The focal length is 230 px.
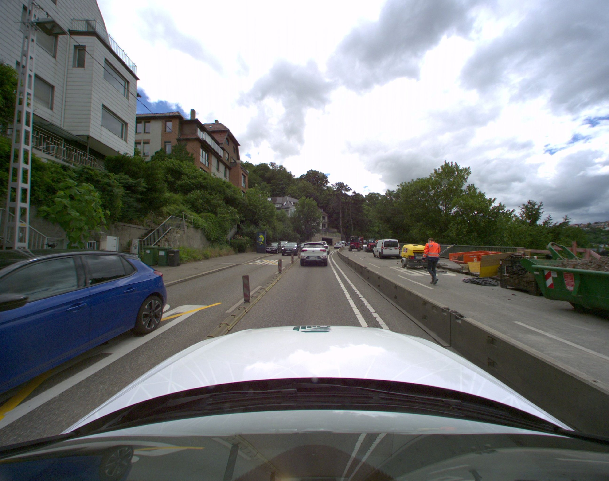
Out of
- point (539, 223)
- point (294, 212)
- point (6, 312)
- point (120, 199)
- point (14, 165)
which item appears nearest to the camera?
point (6, 312)

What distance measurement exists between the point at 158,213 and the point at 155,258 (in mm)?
16997

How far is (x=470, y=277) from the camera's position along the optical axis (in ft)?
32.3

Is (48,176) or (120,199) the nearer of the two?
(48,176)

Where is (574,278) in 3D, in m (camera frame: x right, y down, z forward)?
(5.56, 0.81, 4.77)

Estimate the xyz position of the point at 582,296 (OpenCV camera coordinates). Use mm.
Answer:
(5630, 1170, 4682)

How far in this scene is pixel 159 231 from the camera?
16023mm

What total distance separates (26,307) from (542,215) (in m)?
34.9

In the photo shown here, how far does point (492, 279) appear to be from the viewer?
8680 millimetres

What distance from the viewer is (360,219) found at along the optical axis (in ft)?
260

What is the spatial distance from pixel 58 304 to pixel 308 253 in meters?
11.8

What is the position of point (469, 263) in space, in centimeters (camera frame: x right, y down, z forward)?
(782, 117, 1107)

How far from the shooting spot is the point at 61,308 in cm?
251

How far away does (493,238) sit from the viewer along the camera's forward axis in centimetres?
1973

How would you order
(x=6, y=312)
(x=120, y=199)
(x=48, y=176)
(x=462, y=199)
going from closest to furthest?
(x=6, y=312)
(x=48, y=176)
(x=120, y=199)
(x=462, y=199)

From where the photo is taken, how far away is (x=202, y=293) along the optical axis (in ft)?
22.3

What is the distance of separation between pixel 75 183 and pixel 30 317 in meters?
9.27

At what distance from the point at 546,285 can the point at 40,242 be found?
17.0 meters

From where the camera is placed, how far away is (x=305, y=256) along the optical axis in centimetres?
1393

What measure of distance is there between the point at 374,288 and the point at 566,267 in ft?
14.2

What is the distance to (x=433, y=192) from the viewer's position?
25218 millimetres

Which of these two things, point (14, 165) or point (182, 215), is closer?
point (14, 165)
